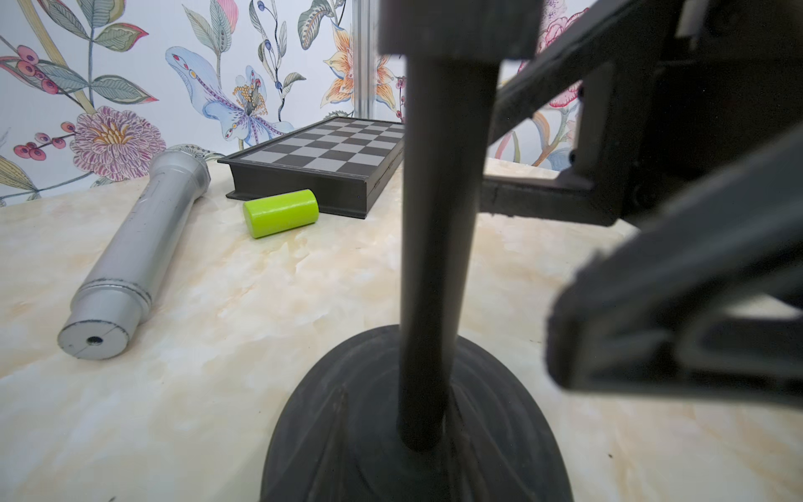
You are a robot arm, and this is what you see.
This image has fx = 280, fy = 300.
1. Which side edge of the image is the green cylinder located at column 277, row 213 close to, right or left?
left
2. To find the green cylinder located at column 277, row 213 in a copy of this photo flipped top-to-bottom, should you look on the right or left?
left
